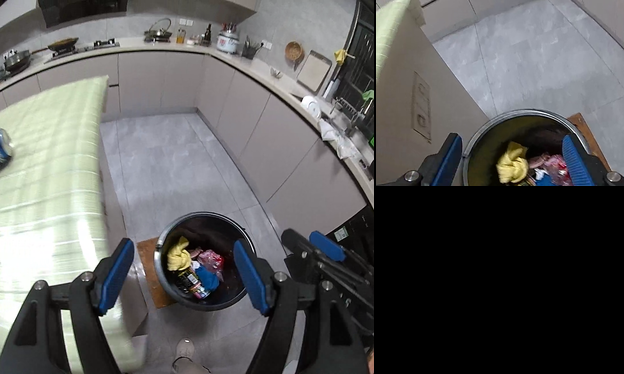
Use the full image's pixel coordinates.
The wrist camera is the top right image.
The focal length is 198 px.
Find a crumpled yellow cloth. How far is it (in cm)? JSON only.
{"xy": [511, 164], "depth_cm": 44.5}
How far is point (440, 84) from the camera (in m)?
0.69
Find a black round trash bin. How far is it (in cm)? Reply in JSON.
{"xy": [525, 112], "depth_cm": 39.1}
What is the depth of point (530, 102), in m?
1.21
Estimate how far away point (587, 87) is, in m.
1.14
